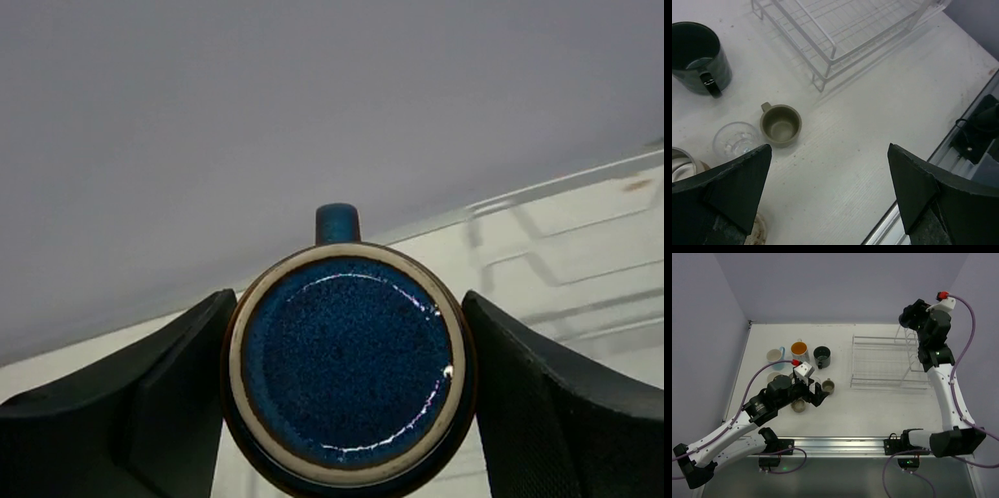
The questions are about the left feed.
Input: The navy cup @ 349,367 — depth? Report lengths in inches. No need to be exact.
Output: 4
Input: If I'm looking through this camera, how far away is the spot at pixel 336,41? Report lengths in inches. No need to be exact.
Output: 18
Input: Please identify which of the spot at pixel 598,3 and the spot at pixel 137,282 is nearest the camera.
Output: spot at pixel 598,3
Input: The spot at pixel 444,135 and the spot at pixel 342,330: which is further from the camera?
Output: spot at pixel 444,135
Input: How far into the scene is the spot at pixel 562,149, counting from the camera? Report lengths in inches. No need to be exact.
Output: 24
